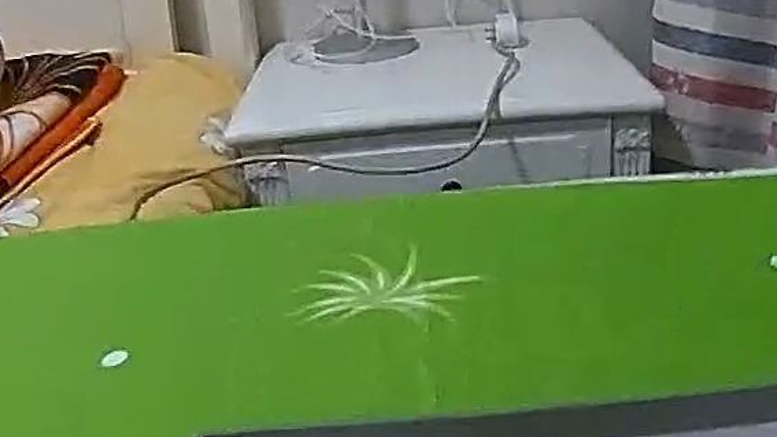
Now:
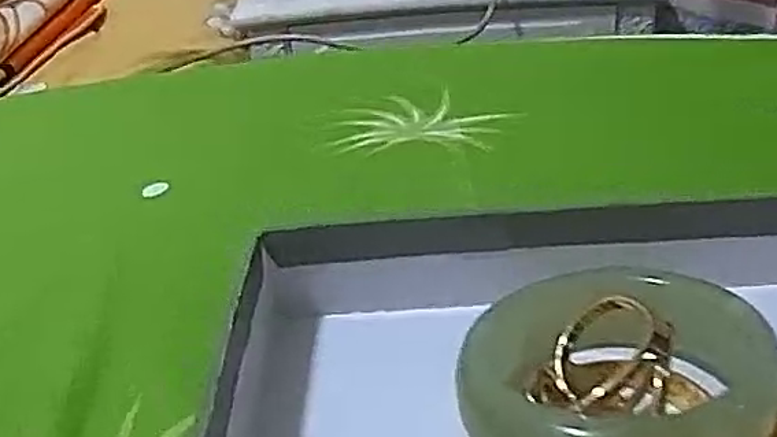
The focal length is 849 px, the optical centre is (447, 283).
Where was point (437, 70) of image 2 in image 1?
[405, 227]
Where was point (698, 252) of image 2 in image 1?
out of view
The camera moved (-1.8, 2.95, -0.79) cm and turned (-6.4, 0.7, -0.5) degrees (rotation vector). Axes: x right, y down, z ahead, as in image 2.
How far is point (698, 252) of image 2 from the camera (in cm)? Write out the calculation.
In image 1: out of view, so can't triangulate
Depth ≈ 23.8 cm
